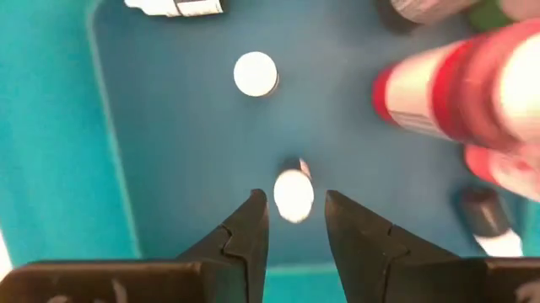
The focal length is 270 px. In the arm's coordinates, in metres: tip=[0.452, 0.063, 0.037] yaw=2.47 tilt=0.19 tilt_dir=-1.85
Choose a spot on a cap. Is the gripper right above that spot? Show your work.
Cap: at (256, 71)
Spot straight below the gripper: (296, 193)
Error right in the picture ≈ -0.016 m
Error up in the picture ≈ 0.050 m
Picture right, in the arm's axes = (cos(yaw), sin(yaw)) = (cos(2.47), sin(2.47)) = (-0.783, 0.622)
Picture up, in the arm's axes = (-sin(yaw), cos(yaw)) = (-0.622, -0.783)
Move = error right * picture right + error up * picture up = -0.016 * (-0.783, 0.622) + 0.050 * (-0.622, -0.783) = (-0.019, -0.049) m
Target = tip + move = (0.452, 0.063) + (-0.019, -0.049) = (0.433, 0.014) m
Length of the move = sqrt((-0.019)^2 + (-0.049)^2) = 0.053 m
Lined up (within 0.02 m)? 0.053 >= 0.02, so no
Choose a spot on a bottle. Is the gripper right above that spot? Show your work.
Bottle: at (456, 93)
Spot straight below the gripper: (296, 193)
Error right in the picture ≈ 0.043 m
Error up in the picture ≈ 0.041 m
Picture right, in the arm's axes = (cos(yaw), sin(yaw)) = (cos(2.47), sin(2.47)) = (-0.783, 0.622)
Picture up, in the arm's axes = (-sin(yaw), cos(yaw)) = (-0.622, -0.783)
Move = error right * picture right + error up * picture up = 0.043 * (-0.783, 0.622) + 0.041 * (-0.622, -0.783) = (-0.059, -0.005) m
Target = tip + move = (0.452, 0.063) + (-0.059, -0.005) = (0.393, 0.058) m
Length of the move = sqrt((-0.059)^2 + (-0.005)^2) = 0.059 m
Lined up (within 0.02 m)? 0.059 >= 0.02, so no
